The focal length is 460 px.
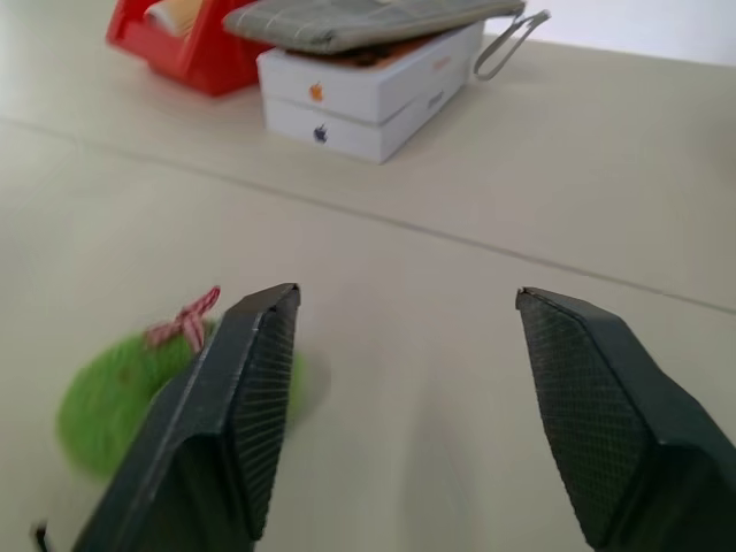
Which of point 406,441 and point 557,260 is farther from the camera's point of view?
point 557,260

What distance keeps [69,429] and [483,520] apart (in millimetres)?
126

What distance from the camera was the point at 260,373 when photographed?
0.226 feet

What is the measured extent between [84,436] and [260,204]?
15.5cm

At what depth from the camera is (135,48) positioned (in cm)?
38.0

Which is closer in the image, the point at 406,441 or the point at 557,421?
the point at 557,421

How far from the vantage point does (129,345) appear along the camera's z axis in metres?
0.15

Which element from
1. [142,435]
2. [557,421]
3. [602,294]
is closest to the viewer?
[142,435]

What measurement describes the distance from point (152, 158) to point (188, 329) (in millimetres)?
184

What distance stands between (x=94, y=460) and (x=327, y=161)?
21.7cm

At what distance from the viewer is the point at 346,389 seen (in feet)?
0.56

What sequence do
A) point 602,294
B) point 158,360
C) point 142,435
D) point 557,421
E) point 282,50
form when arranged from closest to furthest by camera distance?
point 142,435
point 557,421
point 158,360
point 602,294
point 282,50

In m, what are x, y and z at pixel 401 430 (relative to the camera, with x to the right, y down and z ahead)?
(0.013, 0.054, 0.157)

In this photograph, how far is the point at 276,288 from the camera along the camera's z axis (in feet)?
0.33

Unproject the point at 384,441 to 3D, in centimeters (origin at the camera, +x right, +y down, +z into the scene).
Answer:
(0.7, 5.7, 15.5)

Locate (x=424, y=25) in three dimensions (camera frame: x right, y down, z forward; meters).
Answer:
(0.042, -0.176, 0.324)

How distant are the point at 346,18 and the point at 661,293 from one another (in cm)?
24.8

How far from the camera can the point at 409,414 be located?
0.16 m

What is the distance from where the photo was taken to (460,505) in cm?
13.7

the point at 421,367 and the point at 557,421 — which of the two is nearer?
the point at 557,421

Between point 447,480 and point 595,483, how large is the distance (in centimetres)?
8.3

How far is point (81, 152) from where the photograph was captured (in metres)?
0.30

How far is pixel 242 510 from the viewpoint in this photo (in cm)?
6.4
